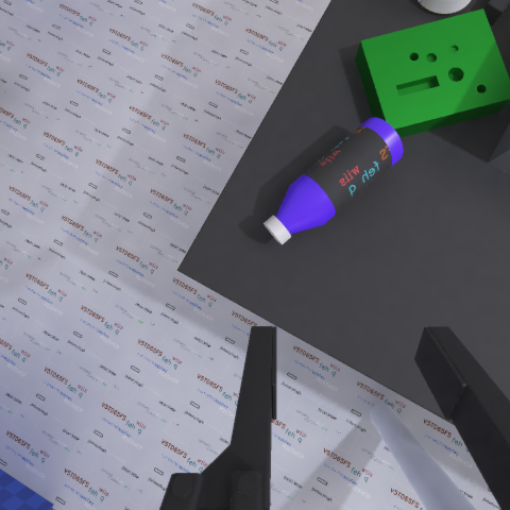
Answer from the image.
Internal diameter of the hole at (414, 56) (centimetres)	1
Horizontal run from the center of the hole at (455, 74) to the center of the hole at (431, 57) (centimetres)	3
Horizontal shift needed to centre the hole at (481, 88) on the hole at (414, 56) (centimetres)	8
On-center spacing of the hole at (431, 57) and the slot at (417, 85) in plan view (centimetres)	4
